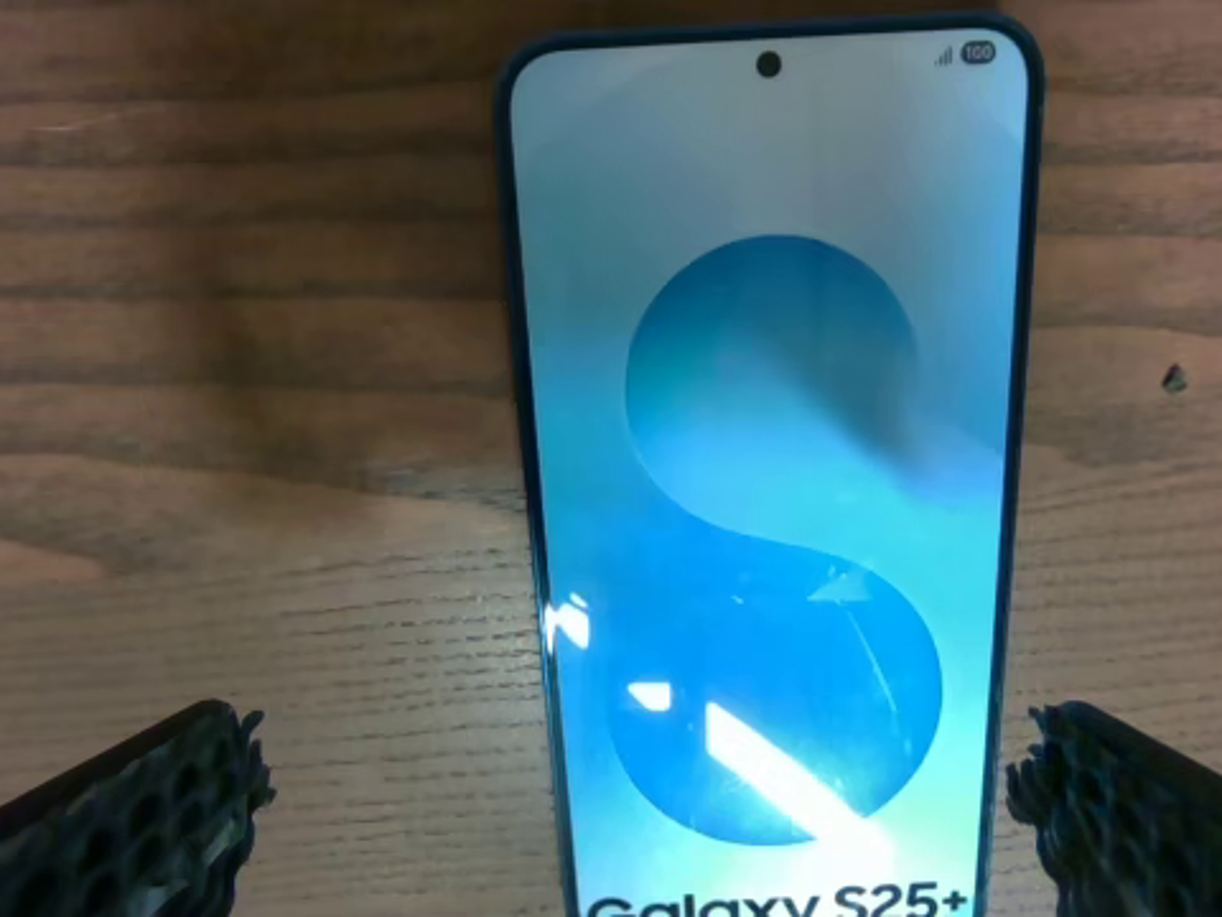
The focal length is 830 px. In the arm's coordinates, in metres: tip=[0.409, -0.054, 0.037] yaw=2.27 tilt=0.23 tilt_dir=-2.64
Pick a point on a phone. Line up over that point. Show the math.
Phone: at (772, 177)
Where the gripper would land: (617, 618)
Offset right in the picture ≈ 0.021 m
Offset up in the picture ≈ 0.067 m
Picture right, in the arm's axes = (cos(yaw), sin(yaw)) = (cos(2.27), sin(2.27)) = (-0.644, 0.765)
Picture up, in the arm's axes = (-sin(yaw), cos(yaw)) = (-0.765, -0.644)
Move = offset right × picture right + offset up × picture up = 0.021 × (-0.644, 0.765) + 0.067 × (-0.765, -0.644) = (-0.065, -0.027) m
New position = tip + move = (0.409, -0.054) + (-0.065, -0.027) = (0.344, -0.081) m
Length of the move = √((-0.065)² + (-0.027)²) = 0.070 m
Lined up before moving (within 0.02 m)? 0.070 ≥ 0.02, so no
